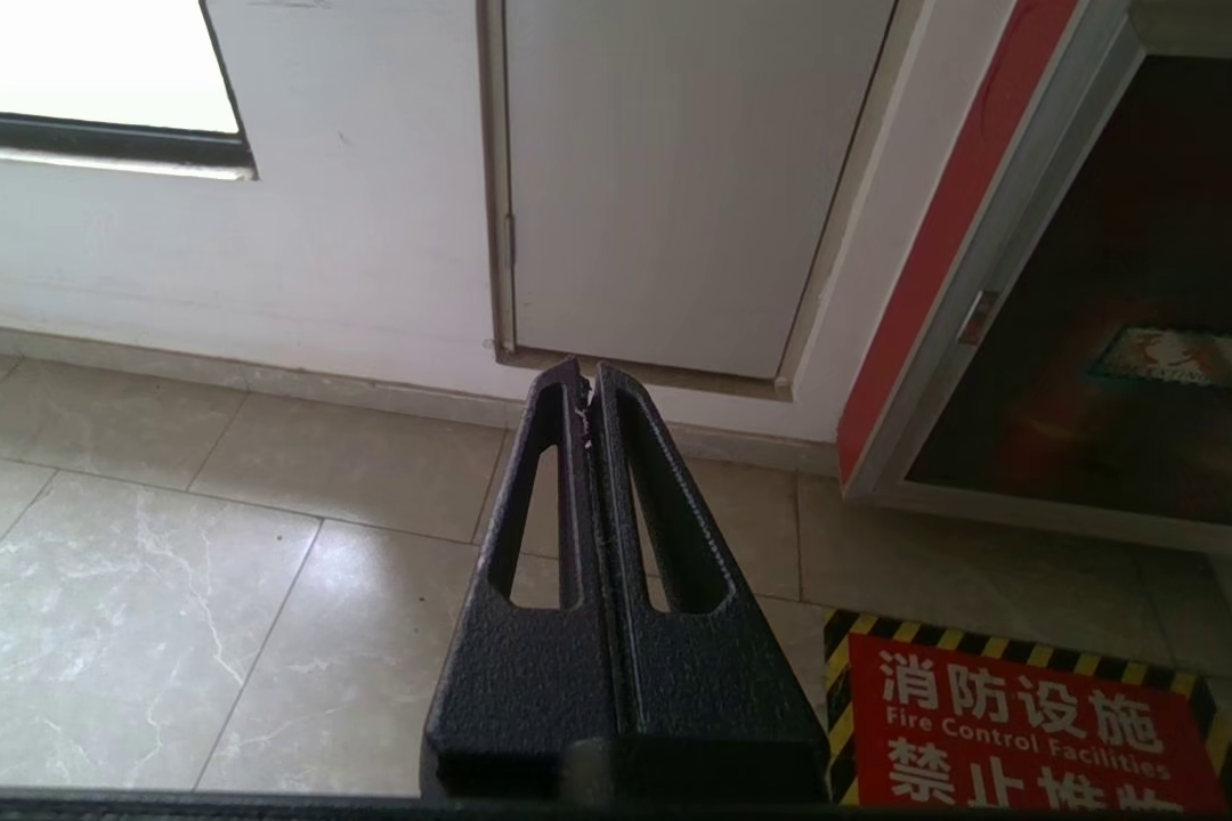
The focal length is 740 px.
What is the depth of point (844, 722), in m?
1.150
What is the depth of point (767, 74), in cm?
100.2
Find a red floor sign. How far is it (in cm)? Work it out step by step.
Position in the image: (1022, 729)
Opposite edges: (827, 708), (1213, 715)
Size in the image = sqrt((1213 - 827)^2 + (715 - 708)^2) = 386 px
Real size: about 59.3 cm
Distance = focal length * real size / size in the image = 740 * 59.3 / 386 = 113.7 cm
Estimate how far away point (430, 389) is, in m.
1.528
